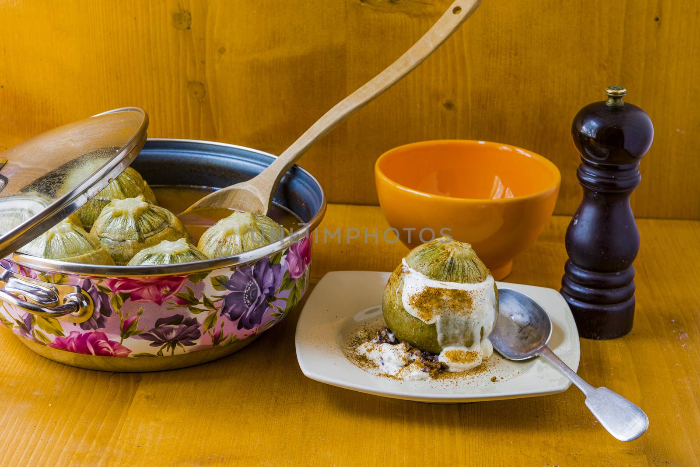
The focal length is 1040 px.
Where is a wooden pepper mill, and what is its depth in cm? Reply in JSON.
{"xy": [605, 216], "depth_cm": 82.5}
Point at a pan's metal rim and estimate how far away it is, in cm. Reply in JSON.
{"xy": [184, 267], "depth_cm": 72.1}
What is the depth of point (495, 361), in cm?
79.2
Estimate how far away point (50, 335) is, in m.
0.762
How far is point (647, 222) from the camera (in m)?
1.092
